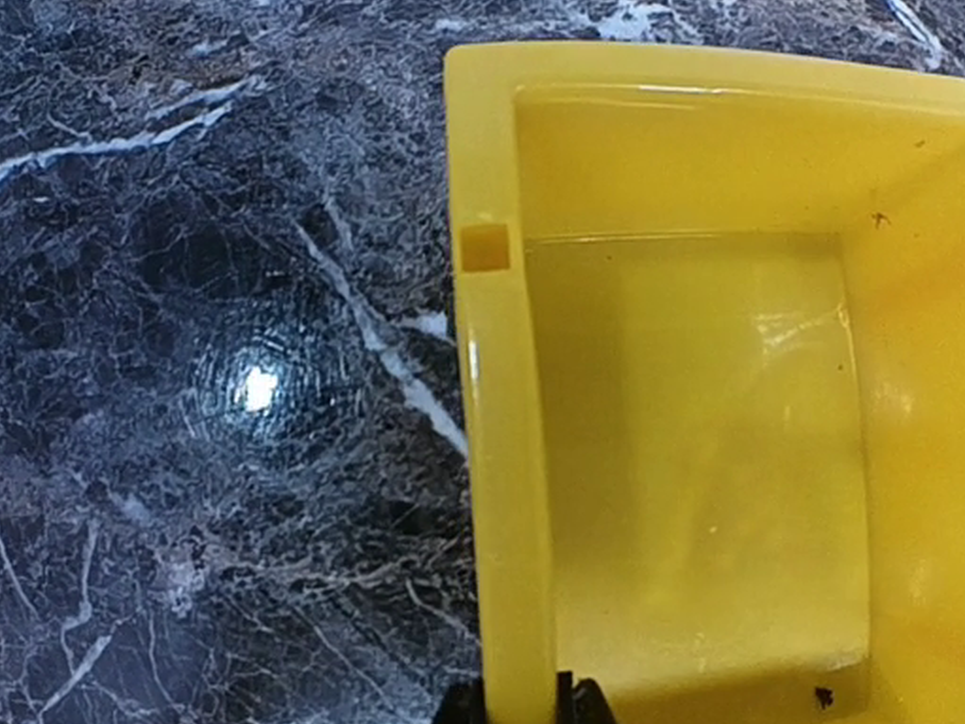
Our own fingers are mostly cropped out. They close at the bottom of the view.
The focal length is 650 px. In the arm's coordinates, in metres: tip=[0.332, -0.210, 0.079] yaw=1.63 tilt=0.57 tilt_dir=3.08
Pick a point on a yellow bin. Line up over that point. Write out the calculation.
Yellow bin: pixel (771, 333)
Where the gripper would land: (504, 615)
Gap right in the picture ≈ 0.072 m
Gap up in the picture ≈ 0.071 m
Picture right, in the arm's axes = (cos(yaw), sin(yaw)) = (cos(1.63), sin(1.63)) = (-0.059, 0.998)
Picture up, in the arm's axes = (-sin(yaw), cos(yaw)) = (-0.998, -0.059)
Move = gap right · picture right + gap up · picture up = 0.072 · (-0.059, 0.998) + 0.071 · (-0.998, -0.059) = (-0.075, 0.068) m
Goal = tip + move = (0.332, -0.210) + (-0.075, 0.068) = (0.257, -0.142) m
Distance to move = √((-0.075)² + 0.068²) = 0.101 m
Lined up before the move (within 0.02 m)? 0.101 ≥ 0.02, so no
